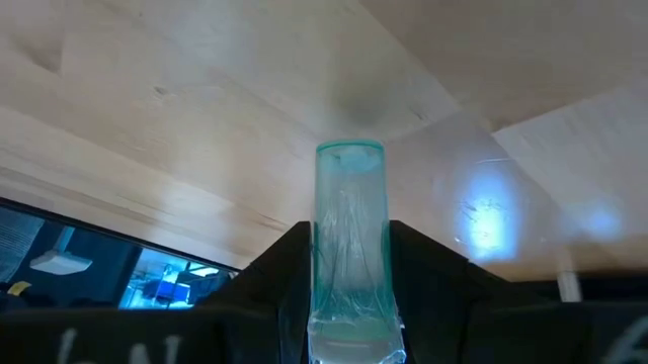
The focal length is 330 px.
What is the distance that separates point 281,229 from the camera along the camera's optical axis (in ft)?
0.756

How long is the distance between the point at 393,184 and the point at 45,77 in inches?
5.74

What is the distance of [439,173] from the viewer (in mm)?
129

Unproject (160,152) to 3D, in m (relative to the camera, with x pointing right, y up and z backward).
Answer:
(-0.080, 0.014, -0.162)

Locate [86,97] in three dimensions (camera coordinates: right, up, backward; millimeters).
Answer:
(-95, 33, -131)

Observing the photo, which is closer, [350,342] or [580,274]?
[350,342]

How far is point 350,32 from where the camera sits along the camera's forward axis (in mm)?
82

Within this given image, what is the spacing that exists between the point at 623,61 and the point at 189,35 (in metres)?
0.109

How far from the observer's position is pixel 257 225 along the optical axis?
0.767 ft

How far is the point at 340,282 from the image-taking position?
0.292 feet

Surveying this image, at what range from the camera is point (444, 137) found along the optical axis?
0.110 m

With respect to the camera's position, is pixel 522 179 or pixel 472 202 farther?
pixel 472 202

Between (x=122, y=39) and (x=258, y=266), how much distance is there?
0.083m

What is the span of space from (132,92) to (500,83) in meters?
0.124

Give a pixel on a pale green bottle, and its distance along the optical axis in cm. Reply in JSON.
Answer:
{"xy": [348, 243], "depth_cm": 9.3}

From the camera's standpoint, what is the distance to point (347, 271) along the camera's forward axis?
90 millimetres

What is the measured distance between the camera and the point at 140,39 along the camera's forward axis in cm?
9.8

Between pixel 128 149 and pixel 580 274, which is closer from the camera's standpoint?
pixel 128 149
